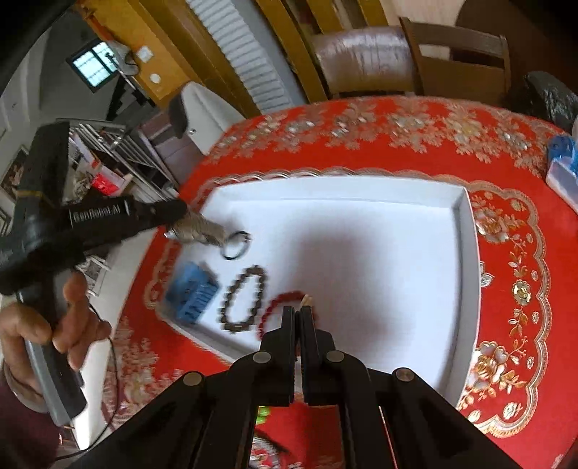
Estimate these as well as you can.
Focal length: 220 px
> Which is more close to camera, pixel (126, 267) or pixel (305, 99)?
pixel (305, 99)
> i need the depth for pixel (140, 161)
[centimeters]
169.8
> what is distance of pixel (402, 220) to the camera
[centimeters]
21.4
